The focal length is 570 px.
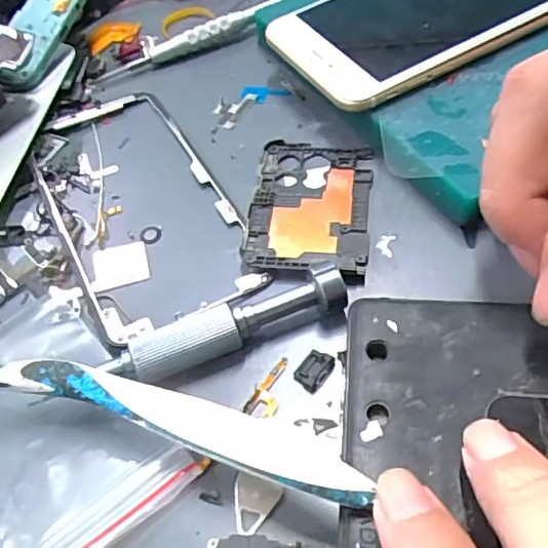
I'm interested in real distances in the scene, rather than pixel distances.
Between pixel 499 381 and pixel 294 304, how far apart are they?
0.222ft

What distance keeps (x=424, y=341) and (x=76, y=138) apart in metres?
0.191

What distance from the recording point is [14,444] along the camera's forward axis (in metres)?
0.183

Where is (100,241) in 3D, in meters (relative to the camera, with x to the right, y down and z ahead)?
(-0.070, -0.013, 0.232)

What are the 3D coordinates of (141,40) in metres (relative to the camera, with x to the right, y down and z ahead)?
(-0.072, -0.127, 0.312)

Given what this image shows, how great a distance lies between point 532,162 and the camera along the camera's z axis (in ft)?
0.502

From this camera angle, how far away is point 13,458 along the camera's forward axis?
18.0cm

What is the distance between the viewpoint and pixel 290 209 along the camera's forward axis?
0.749 feet

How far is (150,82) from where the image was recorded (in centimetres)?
29.4

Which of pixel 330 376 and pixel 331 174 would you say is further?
pixel 331 174

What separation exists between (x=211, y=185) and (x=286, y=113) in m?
0.057

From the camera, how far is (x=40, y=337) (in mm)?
208

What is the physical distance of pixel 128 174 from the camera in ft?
0.841

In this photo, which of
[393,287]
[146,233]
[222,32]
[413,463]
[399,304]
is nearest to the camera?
[413,463]

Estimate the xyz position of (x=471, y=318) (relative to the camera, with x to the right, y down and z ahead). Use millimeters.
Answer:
(61, 14, 177)

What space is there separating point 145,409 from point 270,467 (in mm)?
41

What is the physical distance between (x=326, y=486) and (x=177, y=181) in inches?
5.96

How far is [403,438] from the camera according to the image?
15.7 centimetres

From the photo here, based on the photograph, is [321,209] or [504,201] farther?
[321,209]

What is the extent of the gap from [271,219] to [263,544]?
118mm

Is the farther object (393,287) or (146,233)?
(146,233)

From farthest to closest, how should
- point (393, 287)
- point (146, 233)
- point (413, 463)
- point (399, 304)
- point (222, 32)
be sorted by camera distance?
point (222, 32) → point (146, 233) → point (393, 287) → point (399, 304) → point (413, 463)

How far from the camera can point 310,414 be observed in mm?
180
